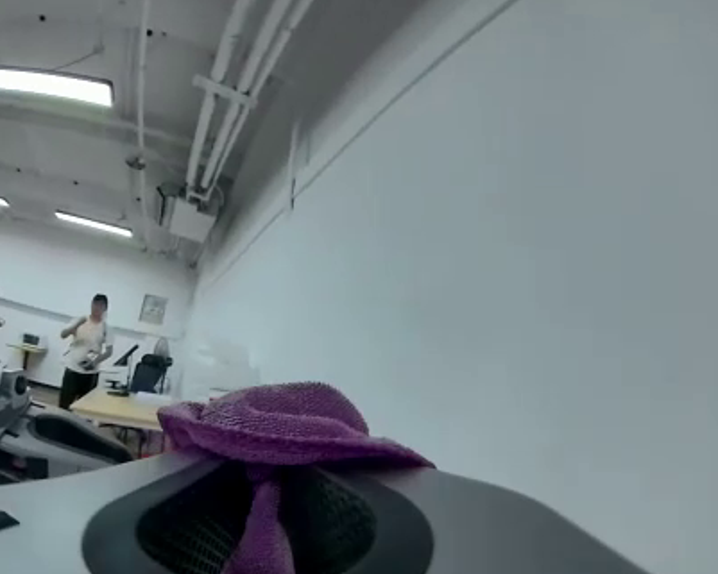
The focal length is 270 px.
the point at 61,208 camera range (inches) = 103.4
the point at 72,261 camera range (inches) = 118.1
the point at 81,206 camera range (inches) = 108.9
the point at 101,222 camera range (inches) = 106.5
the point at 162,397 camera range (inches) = 79.0
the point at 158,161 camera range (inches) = 94.8
